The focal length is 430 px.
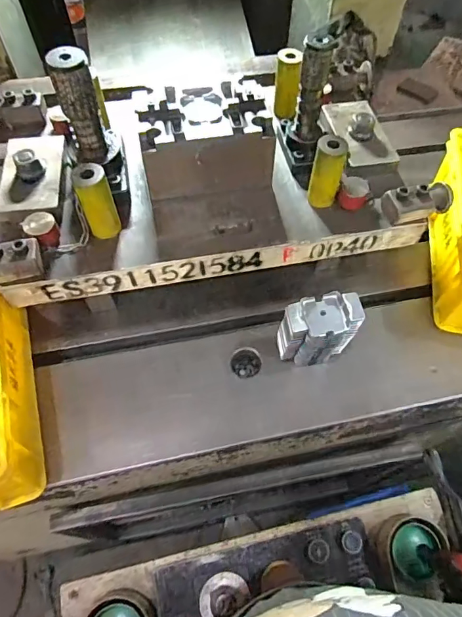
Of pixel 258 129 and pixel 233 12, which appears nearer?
pixel 258 129

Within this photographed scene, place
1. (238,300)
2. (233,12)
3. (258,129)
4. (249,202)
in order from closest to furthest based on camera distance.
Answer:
(258,129), (249,202), (238,300), (233,12)

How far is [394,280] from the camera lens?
2.360 feet

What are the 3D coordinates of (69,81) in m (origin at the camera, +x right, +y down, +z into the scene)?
(-0.188, -0.265, 0.514)

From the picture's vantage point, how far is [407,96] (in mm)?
993

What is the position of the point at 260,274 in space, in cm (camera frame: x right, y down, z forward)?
(4.9, -5.5, 70.6)

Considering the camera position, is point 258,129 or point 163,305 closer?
point 258,129

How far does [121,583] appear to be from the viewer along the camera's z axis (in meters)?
0.612

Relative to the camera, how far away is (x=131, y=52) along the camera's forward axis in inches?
45.95

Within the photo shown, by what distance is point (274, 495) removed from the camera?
1338 millimetres

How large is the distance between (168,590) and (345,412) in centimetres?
34.2

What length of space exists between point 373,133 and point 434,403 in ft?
1.386

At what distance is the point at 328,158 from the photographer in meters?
0.563

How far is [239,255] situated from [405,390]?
31.1 cm

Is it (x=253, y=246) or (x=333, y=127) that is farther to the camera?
(x=333, y=127)

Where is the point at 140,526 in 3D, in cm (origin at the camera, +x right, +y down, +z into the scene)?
(-25.7, 62.0, 125.5)

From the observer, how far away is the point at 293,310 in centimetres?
53.9

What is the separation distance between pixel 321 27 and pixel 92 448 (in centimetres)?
94.9

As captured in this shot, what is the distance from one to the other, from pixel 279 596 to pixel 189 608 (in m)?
0.212

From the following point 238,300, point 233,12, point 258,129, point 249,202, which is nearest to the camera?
point 258,129

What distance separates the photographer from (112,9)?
119.8cm

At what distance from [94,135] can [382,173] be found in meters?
0.421

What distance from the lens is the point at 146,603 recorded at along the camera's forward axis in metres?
0.598
